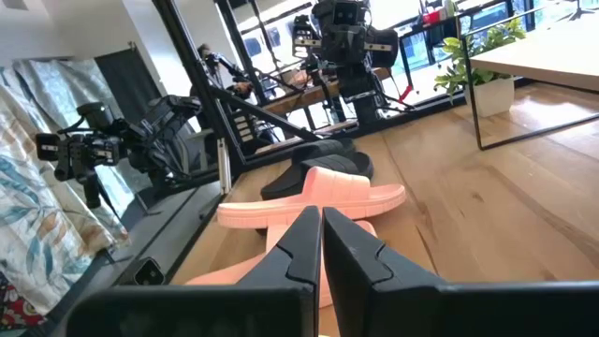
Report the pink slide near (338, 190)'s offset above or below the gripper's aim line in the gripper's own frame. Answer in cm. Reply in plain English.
The gripper's vertical error to the pink slide near (338, 190), expressed in its own frame, is 10.2 cm down.

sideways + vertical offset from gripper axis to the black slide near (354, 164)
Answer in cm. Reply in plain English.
To center the black slide near (354, 164) on the tool axis, the gripper moves 8.2 cm to the right and 11.8 cm down.

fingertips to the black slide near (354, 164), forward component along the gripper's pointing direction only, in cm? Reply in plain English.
Along the gripper's pointing direction, the black slide near (354, 164) lies ahead of the fingertips by 39.1 cm.

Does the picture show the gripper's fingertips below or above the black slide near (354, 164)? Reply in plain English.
In the picture, the gripper's fingertips are below the black slide near (354, 164).

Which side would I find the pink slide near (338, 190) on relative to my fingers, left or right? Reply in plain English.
Relative to the gripper, the pink slide near (338, 190) is on the right.

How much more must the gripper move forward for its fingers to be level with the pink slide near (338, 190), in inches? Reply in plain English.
Only counting the approach direction, the pink slide near (338, 190) is forward of the fingertip plane by 9.9 in.

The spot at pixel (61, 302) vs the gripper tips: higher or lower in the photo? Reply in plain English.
In the photo, the spot at pixel (61, 302) appears lower than the gripper tips.

